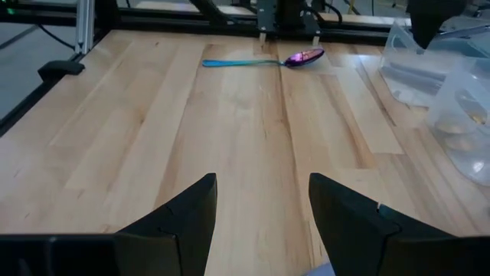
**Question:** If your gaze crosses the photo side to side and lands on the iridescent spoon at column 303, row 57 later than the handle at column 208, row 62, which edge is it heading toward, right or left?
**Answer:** right

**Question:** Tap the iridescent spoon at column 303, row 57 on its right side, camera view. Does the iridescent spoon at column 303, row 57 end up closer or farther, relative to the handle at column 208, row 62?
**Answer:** closer

